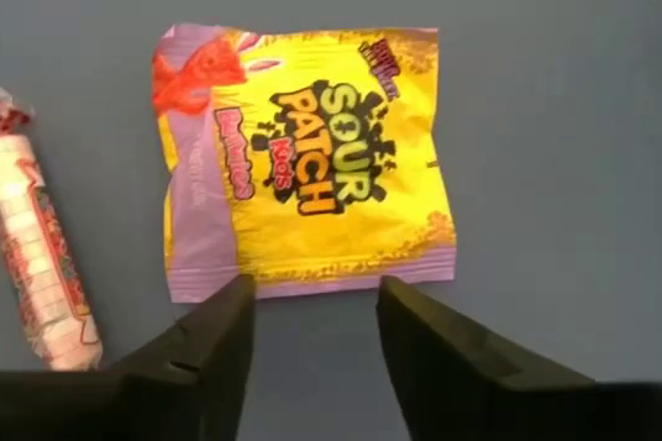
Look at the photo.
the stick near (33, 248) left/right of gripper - left
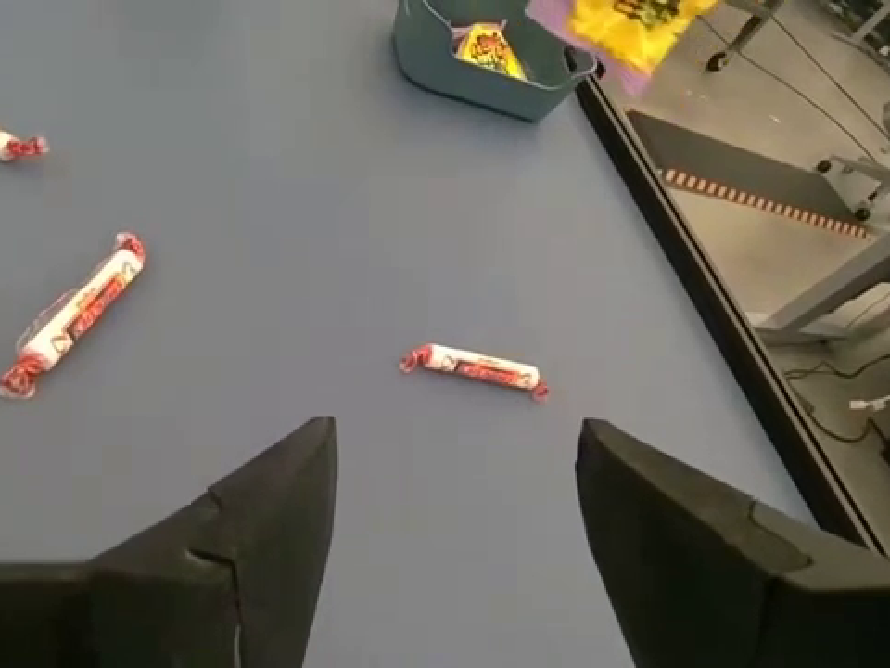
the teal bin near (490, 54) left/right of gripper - right
